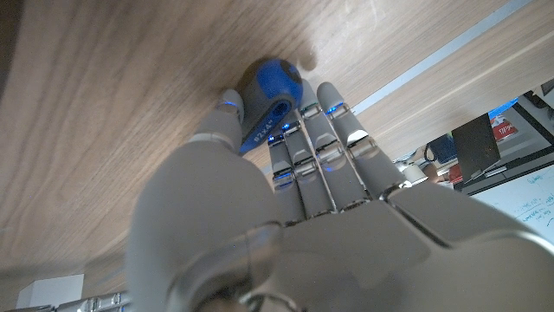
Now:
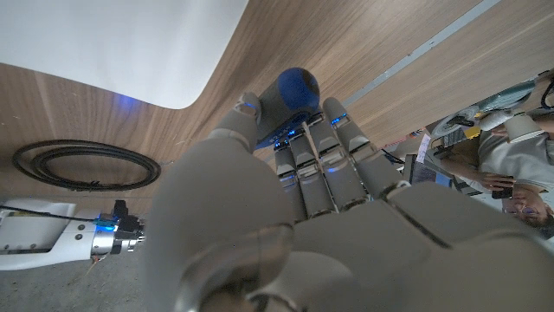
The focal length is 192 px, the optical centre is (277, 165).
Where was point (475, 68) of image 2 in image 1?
[389, 136]
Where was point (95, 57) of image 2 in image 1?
out of view
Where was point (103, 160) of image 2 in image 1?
out of view
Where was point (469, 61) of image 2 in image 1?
[384, 130]
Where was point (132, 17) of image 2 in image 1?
out of view
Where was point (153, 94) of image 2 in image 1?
out of view
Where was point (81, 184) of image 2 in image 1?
out of view
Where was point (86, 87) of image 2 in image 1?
out of view
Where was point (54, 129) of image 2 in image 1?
out of view
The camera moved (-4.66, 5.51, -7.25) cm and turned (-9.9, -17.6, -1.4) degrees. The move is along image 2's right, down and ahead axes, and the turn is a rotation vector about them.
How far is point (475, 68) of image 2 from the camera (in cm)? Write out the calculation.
In image 1: (389, 136)
Lens distortion: small, but non-square pixels can throw off triangulation
Estimated depth ≈ 29.6 cm
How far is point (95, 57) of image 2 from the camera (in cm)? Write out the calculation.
In image 1: out of view, so can't triangulate
Estimated depth ≈ 17.8 cm
